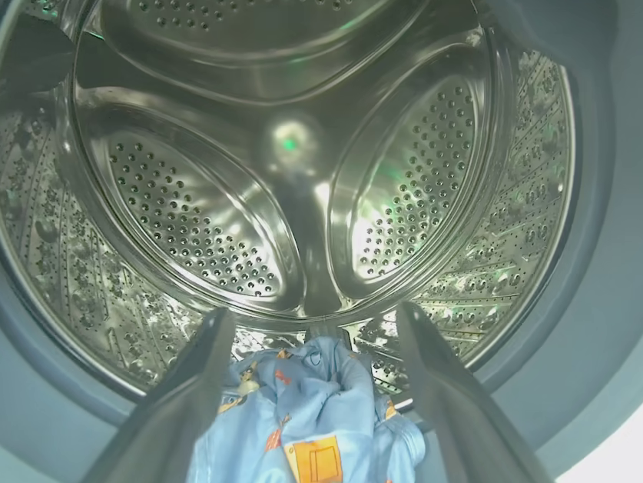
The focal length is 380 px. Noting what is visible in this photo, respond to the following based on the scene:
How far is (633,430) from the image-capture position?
0.567 ft

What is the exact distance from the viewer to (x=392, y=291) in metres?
0.530

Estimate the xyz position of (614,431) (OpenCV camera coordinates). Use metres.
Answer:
(0.142, 0.091, 0.169)

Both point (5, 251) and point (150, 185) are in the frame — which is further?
point (150, 185)

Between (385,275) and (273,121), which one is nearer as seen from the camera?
(273,121)

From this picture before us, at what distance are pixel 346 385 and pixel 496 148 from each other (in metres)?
0.346

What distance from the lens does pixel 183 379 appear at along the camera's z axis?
0.259 feet

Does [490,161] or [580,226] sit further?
[490,161]

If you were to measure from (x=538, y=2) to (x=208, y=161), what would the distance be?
37.9 centimetres

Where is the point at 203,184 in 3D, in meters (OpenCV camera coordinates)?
(-0.143, -0.067, 0.466)

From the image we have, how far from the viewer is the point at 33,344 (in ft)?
0.642

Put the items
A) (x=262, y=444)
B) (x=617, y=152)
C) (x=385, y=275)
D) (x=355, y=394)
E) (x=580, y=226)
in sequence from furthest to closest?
1. (x=385, y=275)
2. (x=355, y=394)
3. (x=262, y=444)
4. (x=580, y=226)
5. (x=617, y=152)

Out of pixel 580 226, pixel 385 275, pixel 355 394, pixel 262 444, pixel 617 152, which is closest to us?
pixel 617 152

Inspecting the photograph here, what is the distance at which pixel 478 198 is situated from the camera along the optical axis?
19.13 inches

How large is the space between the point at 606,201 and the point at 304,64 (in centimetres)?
33.9

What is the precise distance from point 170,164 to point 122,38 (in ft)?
0.431

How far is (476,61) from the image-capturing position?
1.402ft

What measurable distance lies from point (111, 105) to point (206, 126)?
10.3cm

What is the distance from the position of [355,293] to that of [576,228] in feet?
1.179

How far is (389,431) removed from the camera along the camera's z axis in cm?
21.9

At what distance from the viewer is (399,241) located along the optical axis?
51.2 cm

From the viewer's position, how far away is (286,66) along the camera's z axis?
0.418 m

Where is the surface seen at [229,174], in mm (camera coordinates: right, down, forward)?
(-110, -79, 460)
